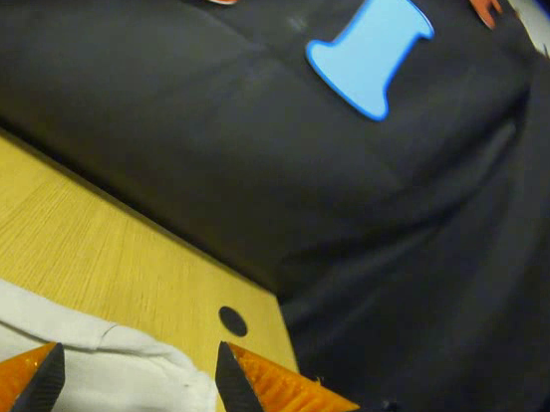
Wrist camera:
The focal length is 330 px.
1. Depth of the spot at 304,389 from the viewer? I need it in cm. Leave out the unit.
10.4
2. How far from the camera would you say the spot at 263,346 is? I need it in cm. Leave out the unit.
46.0
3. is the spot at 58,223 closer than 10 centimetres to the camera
No
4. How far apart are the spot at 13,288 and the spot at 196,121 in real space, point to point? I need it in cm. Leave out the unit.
31.9
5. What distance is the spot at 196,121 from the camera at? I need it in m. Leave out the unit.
0.403
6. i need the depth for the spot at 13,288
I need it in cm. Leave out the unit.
18.0
